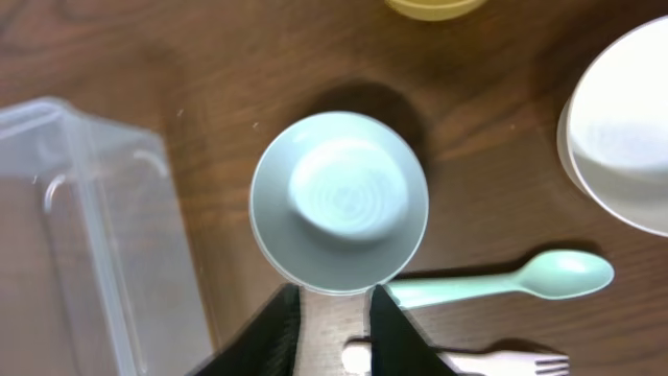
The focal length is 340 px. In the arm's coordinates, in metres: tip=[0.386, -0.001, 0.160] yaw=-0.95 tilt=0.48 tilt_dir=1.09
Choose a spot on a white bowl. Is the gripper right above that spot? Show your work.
White bowl: at (339, 197)
Where the gripper would land: (382, 231)
Error right in the image: about -0.034 m
Error up in the image: about 0.024 m
Image right, in the arm's axes = (cos(yaw), sin(yaw)) = (cos(-0.95), sin(-0.95)) = (0.582, -0.813)
Image up, in the arm's axes = (-sin(yaw), cos(yaw)) = (0.813, 0.582)
Move = error right * image right + error up * image up = -0.034 * (0.582, -0.813) + 0.024 * (0.813, 0.582) = (0.000, 0.042) m
Target = tip + move = (0.386, -0.001) + (0.000, 0.042) = (0.386, 0.041) m
Length of the move = sqrt(0.000^2 + 0.042^2) = 0.042 m
Lined up (within 0.02 m)? 0.042 >= 0.02, so no
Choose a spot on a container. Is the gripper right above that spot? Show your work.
Container: at (89, 214)
Where the gripper would land: (382, 231)
Error right in the image: about -0.172 m
Error up in the image: about 0.015 m
Image right, in the arm's axes = (cos(yaw), sin(yaw)) = (cos(-0.95), sin(-0.95)) = (0.582, -0.813)
Image up, in the arm's axes = (-sin(yaw), cos(yaw)) = (0.813, 0.582)
Move = error right * image right + error up * image up = -0.172 * (0.582, -0.813) + 0.015 * (0.813, 0.582) = (-0.088, 0.149) m
Target = tip + move = (0.386, -0.001) + (-0.088, 0.149) = (0.298, 0.148) m
Length of the move = sqrt((-0.088)^2 + 0.149^2) = 0.173 m
Lined up (within 0.02 m)? 0.173 >= 0.02, so no
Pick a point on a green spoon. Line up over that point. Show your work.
Green spoon: at (565, 275)
Where the gripper would land: (382, 231)
Error right in the image: about 0.123 m
Error up in the image: about -0.025 m
Image right, in the arm's axes = (cos(yaw), sin(yaw)) = (cos(-0.95), sin(-0.95)) = (0.582, -0.813)
Image up, in the arm's axes = (-sin(yaw), cos(yaw)) = (0.813, 0.582)
Move = error right * image right + error up * image up = 0.123 * (0.582, -0.813) + (-0.025) * (0.813, 0.582) = (0.051, -0.115) m
Target = tip + move = (0.386, -0.001) + (0.051, -0.115) = (0.437, -0.116) m
Length of the move = sqrt(0.051^2 + (-0.115)^2) = 0.126 m
Lined up to begin with (within 0.02 m)? 0.126 >= 0.02, so no
